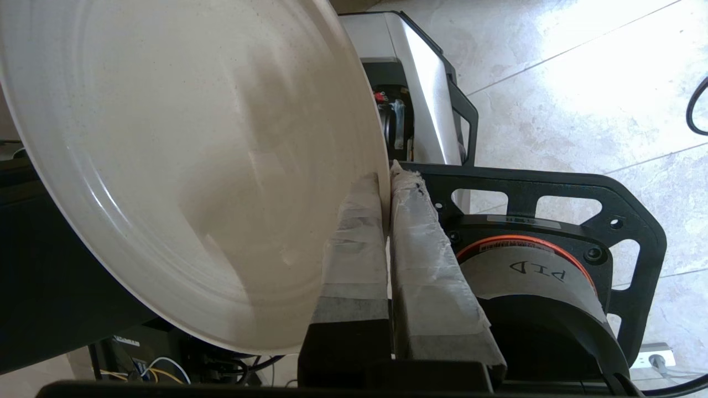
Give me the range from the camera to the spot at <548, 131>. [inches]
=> 38.8 inches.
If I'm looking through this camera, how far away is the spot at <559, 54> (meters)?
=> 0.914 meters.
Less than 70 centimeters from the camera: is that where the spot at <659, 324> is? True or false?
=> False.
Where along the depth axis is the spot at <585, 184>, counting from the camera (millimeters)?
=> 205 millimeters.
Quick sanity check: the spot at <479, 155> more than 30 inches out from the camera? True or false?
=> True.
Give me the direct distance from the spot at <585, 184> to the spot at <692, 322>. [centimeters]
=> 127.4 centimeters.
